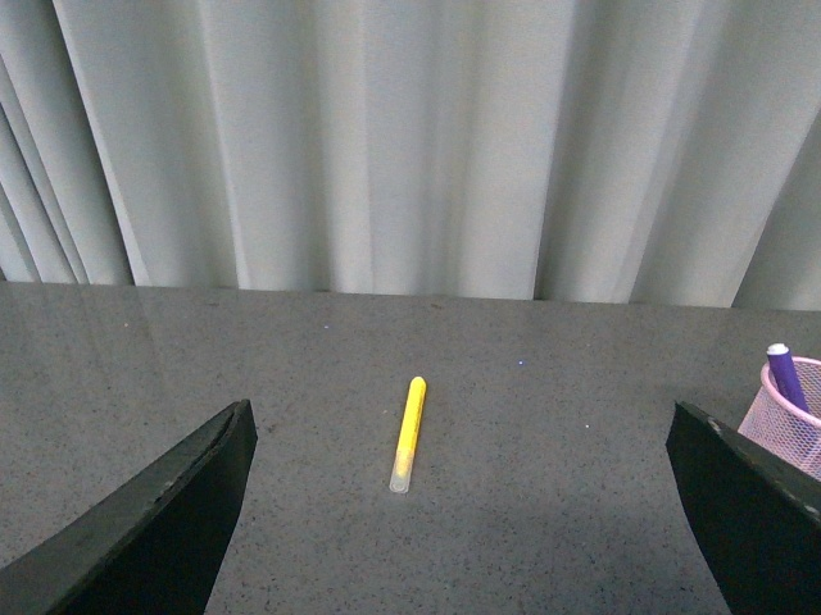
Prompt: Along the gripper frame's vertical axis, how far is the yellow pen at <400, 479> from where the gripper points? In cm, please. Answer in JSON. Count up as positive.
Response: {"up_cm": -25.1}

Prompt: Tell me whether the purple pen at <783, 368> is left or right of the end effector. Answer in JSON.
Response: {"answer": "right"}

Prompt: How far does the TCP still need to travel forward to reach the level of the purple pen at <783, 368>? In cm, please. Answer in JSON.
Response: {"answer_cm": 24.6}

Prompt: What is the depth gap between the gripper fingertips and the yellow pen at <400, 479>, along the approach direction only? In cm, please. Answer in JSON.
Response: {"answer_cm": 21.2}

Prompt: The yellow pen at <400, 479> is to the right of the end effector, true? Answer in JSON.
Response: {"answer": false}

